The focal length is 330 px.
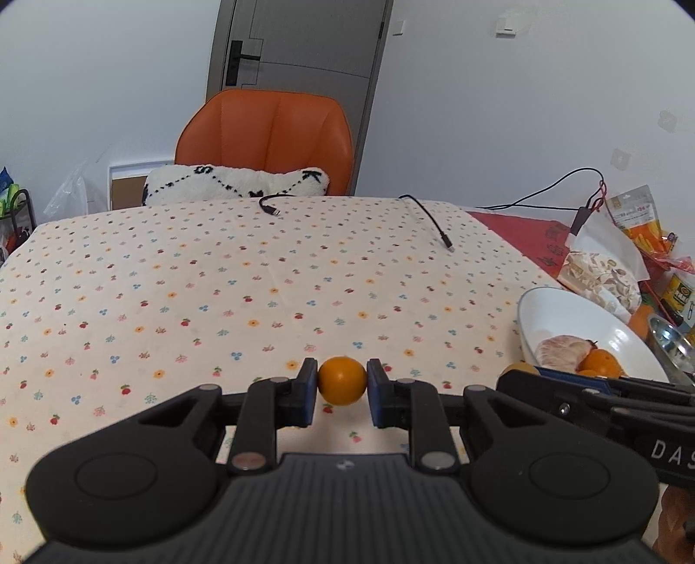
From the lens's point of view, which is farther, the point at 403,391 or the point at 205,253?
the point at 205,253

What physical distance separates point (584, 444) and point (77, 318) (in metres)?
0.304

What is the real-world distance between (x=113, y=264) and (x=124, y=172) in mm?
1381

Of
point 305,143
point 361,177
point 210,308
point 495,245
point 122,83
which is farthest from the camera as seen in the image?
point 361,177

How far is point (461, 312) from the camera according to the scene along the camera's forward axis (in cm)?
29.5

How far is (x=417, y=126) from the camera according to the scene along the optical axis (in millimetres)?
1303

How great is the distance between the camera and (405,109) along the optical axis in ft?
4.412

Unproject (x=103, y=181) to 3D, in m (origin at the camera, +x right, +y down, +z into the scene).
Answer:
(-1.185, -0.535, 1.192)

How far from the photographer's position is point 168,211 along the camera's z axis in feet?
1.213

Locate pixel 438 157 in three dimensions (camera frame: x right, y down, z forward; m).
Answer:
(0.387, -0.549, 1.224)

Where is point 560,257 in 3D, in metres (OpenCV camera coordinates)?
(0.402, -0.061, 0.503)

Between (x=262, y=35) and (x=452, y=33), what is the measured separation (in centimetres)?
85.9

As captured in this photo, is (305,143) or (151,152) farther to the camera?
(151,152)

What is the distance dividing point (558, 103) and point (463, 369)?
95.8cm

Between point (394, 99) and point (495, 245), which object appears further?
point (394, 99)

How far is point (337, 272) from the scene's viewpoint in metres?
0.312

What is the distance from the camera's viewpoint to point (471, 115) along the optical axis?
3.335 feet

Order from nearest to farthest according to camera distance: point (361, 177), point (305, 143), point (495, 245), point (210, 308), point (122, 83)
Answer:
point (210, 308) < point (495, 245) < point (305, 143) < point (122, 83) < point (361, 177)

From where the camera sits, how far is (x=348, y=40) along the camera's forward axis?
1.307 m

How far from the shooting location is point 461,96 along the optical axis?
3.411 feet

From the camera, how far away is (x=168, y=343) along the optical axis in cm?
20.0

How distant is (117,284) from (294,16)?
1.589 m

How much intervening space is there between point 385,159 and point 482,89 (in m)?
0.686
